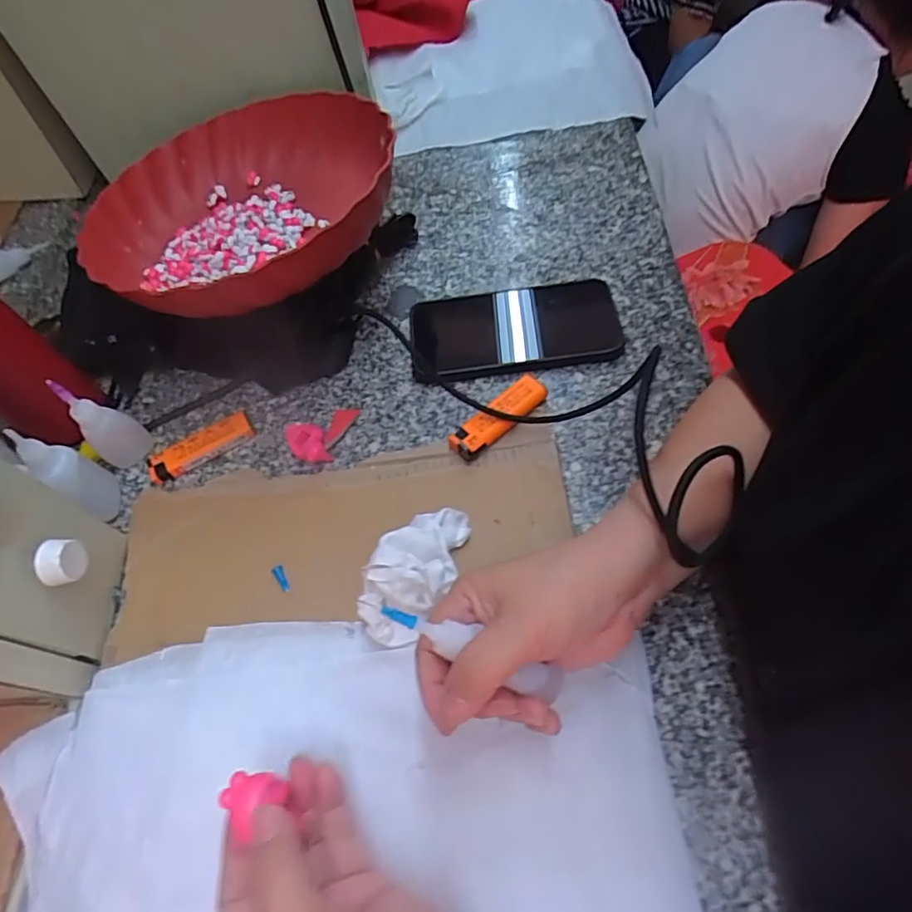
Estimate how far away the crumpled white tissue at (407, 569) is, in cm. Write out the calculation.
Edge pixels: (452, 508), (368, 635)
Actual size: about 9.3 cm
Apparent size = sqrt((452 - 368)^2 + (635 - 508)^2) = 152 px
Focal length: about 570 px
Distance = focal length * actual size / apparent size = 570 * 9.3 / 152 = 34.9 cm
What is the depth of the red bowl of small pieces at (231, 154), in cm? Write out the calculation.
Edge pixels: (89, 278), (392, 126)
Actual size: about 26.5 cm
Apparent size = sqrt((392 - 89)^2 + (278 - 126)^2) = 339 px
Distance = focal length * actual size / apparent size = 570 * 26.5 / 339 = 44.6 cm
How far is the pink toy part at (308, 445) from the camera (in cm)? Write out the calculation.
Edge pixels: (286, 426), (331, 461)
Actual size: about 4.1 cm
Apparent size = sqrt((331 - 286)^2 + (461 - 426)^2) = 57 px
Distance = focal length * actual size / apparent size = 570 * 4.1 / 57 = 41.0 cm
